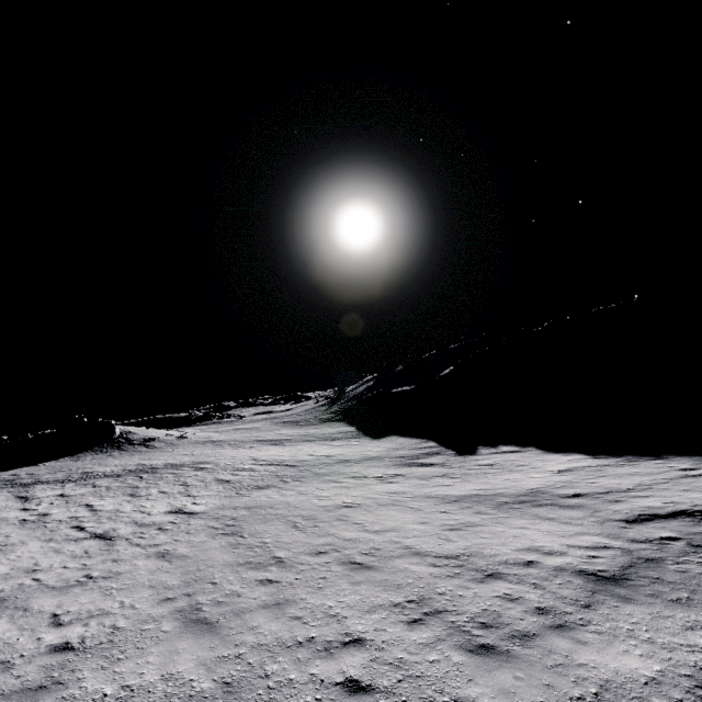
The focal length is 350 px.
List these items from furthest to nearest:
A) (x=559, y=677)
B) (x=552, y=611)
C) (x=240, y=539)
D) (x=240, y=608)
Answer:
(x=240, y=539) → (x=240, y=608) → (x=552, y=611) → (x=559, y=677)

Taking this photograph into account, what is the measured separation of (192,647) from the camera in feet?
22.1

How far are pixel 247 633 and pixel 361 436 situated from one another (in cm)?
3439

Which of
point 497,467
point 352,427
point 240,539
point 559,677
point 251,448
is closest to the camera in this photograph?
point 559,677

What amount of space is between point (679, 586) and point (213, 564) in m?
11.7

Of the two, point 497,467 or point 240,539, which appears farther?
point 497,467

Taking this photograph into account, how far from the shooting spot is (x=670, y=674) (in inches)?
220

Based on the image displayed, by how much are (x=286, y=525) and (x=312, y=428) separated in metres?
40.2

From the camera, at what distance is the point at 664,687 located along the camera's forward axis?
535cm

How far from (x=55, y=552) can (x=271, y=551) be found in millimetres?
7359

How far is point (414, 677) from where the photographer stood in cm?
579

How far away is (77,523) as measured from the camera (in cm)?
1452

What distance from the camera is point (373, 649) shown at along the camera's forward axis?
21.2ft

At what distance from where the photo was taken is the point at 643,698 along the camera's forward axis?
5.18 metres

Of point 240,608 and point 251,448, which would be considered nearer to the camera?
point 240,608

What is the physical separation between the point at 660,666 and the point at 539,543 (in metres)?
4.90

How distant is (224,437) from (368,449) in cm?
2515

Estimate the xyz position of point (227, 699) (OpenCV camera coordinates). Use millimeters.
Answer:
(-1942, 5480, 5523)

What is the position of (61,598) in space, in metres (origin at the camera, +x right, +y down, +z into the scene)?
(-7.17, 6.13, 8.70)

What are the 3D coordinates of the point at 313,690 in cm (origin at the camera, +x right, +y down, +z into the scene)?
(-61, 544, 562)

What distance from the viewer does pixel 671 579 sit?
8156 mm

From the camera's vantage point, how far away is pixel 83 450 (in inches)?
1467

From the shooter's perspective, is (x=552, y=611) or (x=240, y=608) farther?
(x=240, y=608)
